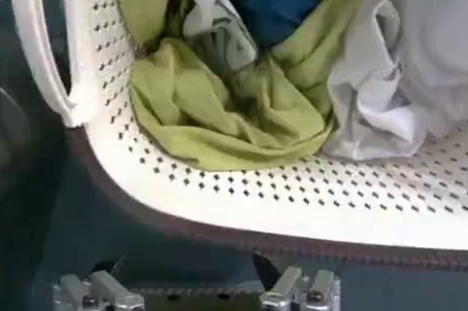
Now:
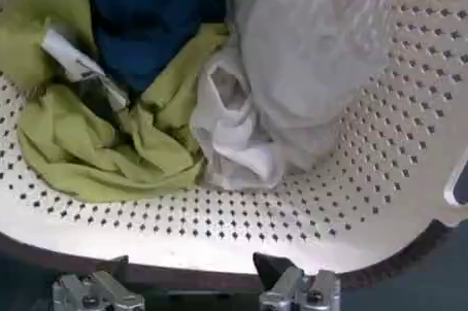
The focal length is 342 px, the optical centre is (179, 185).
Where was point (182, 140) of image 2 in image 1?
[314, 101]
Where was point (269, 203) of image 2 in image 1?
[405, 175]
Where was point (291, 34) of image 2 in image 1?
out of view
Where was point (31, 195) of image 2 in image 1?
[149, 160]
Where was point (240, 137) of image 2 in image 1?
[387, 95]
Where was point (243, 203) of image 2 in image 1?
[376, 174]
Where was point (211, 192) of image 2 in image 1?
[334, 163]
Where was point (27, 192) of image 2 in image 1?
[144, 156]
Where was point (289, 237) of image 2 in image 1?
[447, 209]
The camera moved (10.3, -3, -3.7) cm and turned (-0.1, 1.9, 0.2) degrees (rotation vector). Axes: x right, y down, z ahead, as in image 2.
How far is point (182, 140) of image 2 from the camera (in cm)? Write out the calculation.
Match in image 1: (314, 101)
Lens distortion: small
Corrected for the turn = (314, 101) rotated by (0.1, -1.9, -0.2) degrees = (301, 101)
Parallax in x = 301 - 182 = 119 px
Pixels from centre = 301 - 179 = 122 px
Depth = (focal length * move right - pixels from centre * move ahead) / parallax = (342 * 10.3 - 122 * (-3.7)) / 119 = (3522.6 - (-451.4)) / 119 = 3974 / 119 = 33.4 cm
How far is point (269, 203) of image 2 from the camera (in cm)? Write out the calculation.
Match in image 1: (405, 175)
Lens distortion: small
Corrected for the turn = (405, 175) rotated by (0.1, -1.9, -0.2) degrees = (389, 174)
Parallax in x = 389 - 269 = 120 px
Pixels from centre = 389 - 179 = 210 px
Depth = (focal length * move right - pixels from centre * move ahead) / parallax = (342 * 10.3 - 210 * (-3.7)) / 120 = (3522.6 - (-777)) / 120 = 4299.6 / 120 = 35.8 cm
